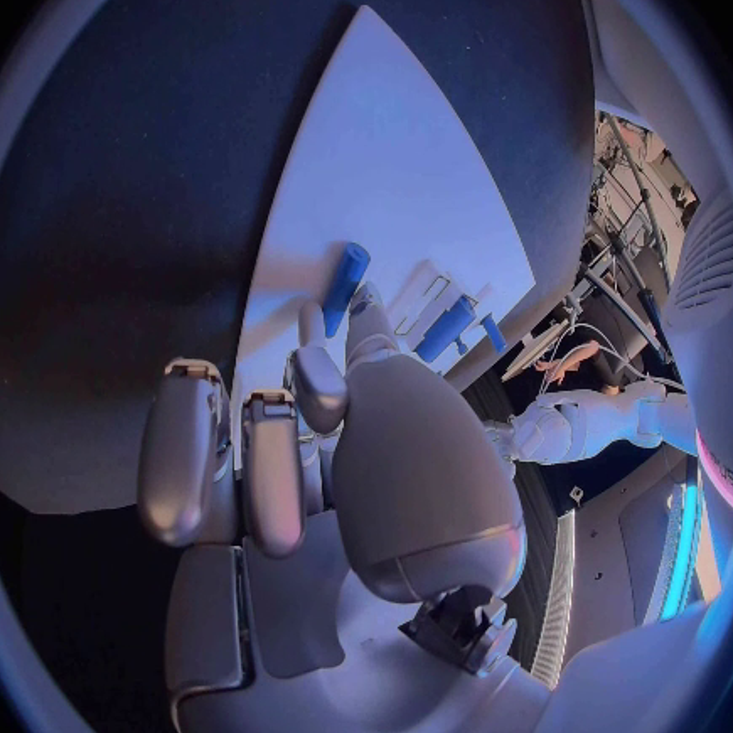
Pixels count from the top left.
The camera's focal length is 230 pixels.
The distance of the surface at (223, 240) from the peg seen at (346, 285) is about 0.06 metres.
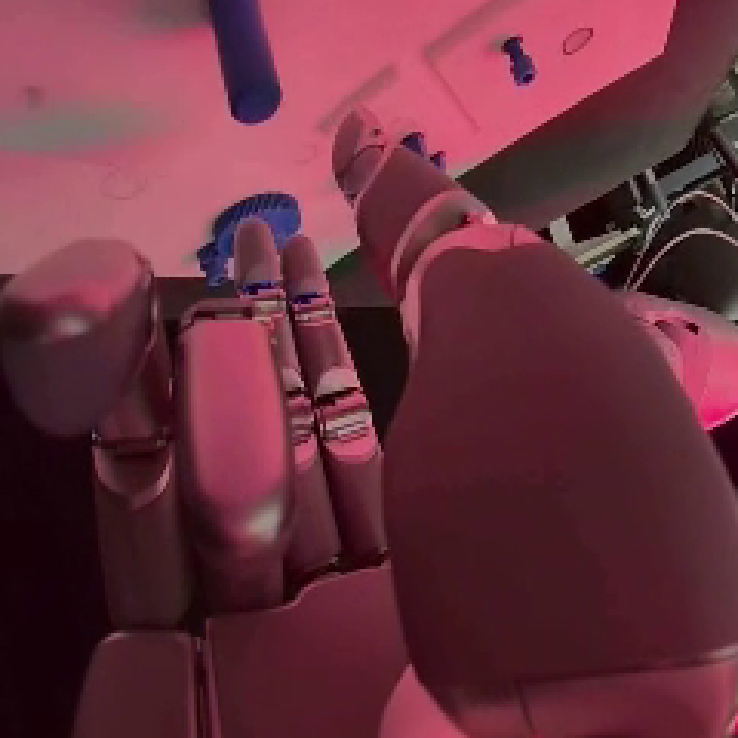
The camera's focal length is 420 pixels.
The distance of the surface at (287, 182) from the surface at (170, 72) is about 0.11 metres.
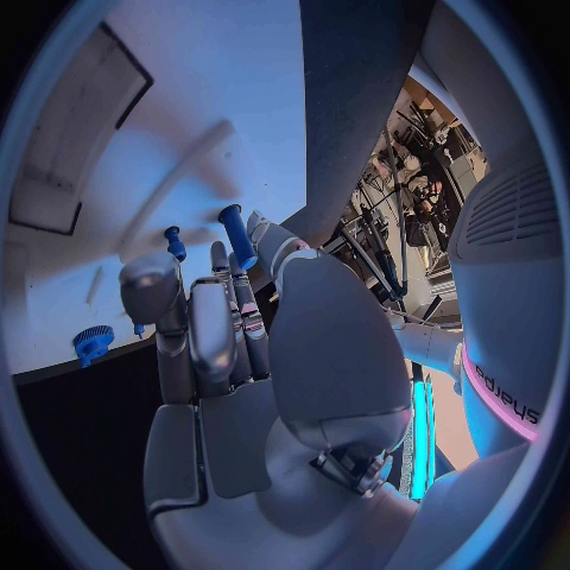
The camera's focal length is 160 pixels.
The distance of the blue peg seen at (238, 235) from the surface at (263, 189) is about 0.05 metres.
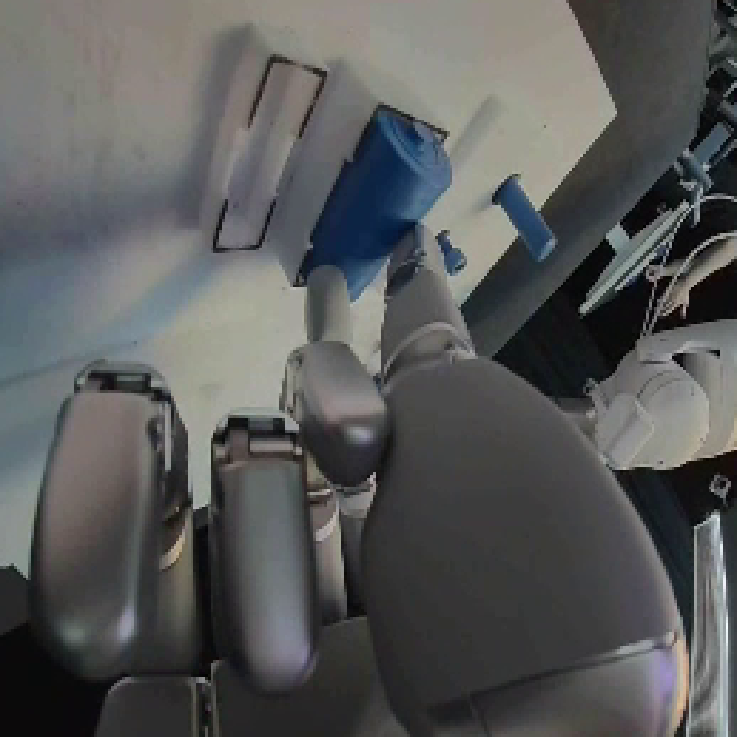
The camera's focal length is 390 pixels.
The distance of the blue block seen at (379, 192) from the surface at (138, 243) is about 0.08 metres.
